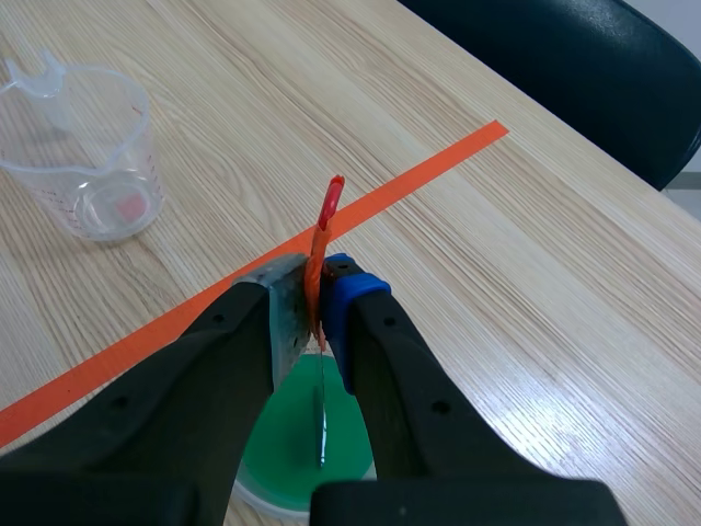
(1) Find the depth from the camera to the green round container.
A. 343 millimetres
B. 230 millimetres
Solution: B
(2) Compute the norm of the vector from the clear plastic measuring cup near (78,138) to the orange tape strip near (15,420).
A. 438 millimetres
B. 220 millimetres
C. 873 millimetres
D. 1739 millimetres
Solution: B
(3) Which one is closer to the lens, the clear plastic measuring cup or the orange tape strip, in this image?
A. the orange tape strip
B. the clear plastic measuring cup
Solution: A
